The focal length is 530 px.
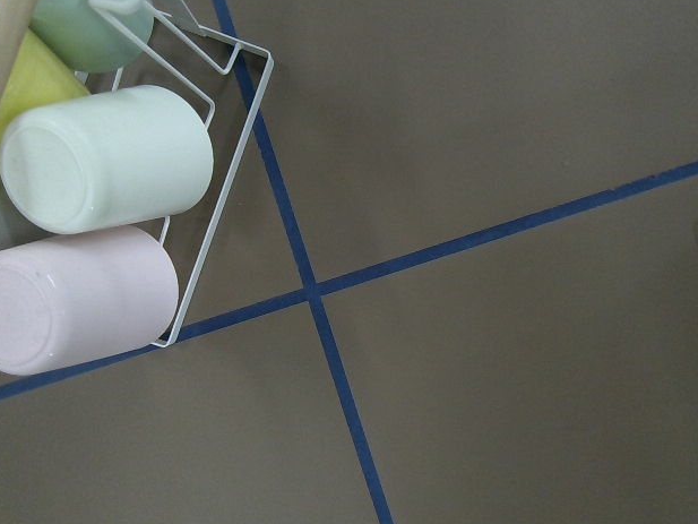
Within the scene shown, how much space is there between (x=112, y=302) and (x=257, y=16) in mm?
248

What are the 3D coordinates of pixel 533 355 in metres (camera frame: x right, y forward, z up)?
(0.137, 0.389, -0.070)

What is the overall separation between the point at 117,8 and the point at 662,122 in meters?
0.367

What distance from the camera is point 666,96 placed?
0.385 metres

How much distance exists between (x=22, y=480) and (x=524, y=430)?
38.3 centimetres

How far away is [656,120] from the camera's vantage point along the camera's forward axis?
0.386 meters

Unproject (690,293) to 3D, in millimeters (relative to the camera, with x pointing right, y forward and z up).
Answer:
(252, 385, -23)

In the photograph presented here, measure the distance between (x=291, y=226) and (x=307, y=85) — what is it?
0.349 ft

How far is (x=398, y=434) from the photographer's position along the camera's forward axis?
1.287 feet

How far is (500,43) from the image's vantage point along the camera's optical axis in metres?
0.389

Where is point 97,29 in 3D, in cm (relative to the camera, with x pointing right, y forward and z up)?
(-13.3, 28.0, 12.3)

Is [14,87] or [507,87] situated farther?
[507,87]

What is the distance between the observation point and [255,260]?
0.396 meters

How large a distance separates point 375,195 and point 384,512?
9.35 inches

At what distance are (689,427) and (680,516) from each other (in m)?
0.067

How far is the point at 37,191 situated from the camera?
0.244 m

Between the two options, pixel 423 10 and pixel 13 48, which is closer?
pixel 13 48

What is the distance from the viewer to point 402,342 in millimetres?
392

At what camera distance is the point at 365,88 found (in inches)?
15.46

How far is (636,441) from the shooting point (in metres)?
0.386

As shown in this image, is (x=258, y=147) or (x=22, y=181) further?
(x=258, y=147)
